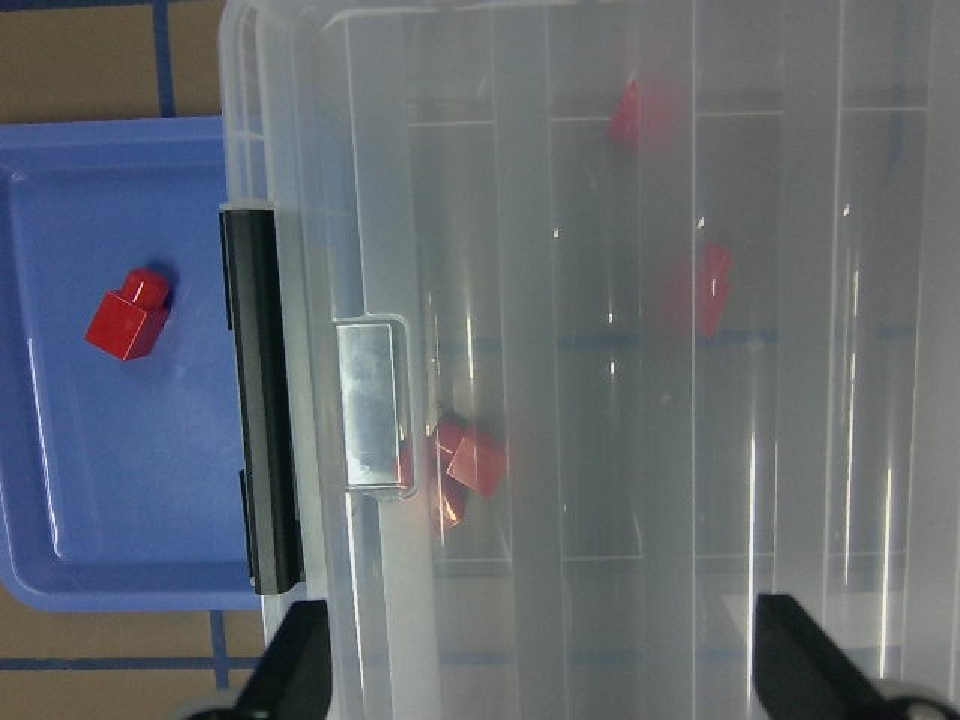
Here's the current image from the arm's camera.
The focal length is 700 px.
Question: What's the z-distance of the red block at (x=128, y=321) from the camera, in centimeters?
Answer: Depth: 46.0 cm.

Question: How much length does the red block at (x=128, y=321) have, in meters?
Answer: Probably 0.061 m.

